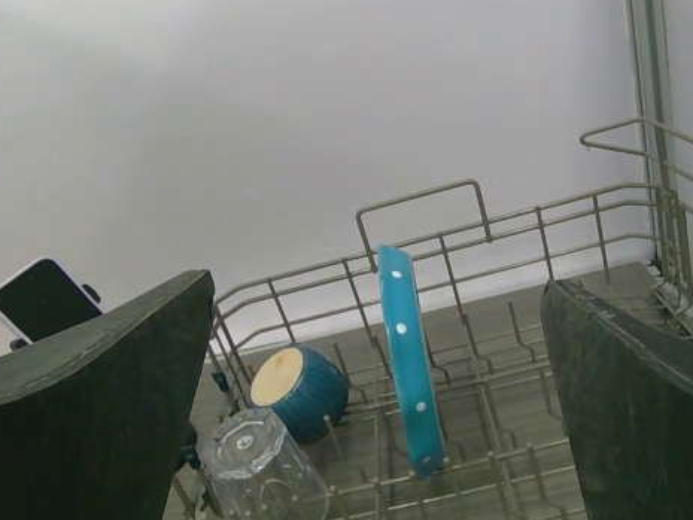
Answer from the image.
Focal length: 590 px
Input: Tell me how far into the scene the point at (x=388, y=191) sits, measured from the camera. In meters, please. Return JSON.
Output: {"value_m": 0.756}
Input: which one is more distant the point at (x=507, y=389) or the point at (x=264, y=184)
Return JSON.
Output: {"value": "point at (x=264, y=184)"}
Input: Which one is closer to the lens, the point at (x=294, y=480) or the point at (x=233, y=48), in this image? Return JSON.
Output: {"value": "point at (x=294, y=480)"}
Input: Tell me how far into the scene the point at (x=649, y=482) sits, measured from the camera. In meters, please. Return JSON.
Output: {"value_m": 0.088}
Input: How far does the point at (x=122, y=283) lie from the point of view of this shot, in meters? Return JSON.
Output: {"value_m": 0.846}
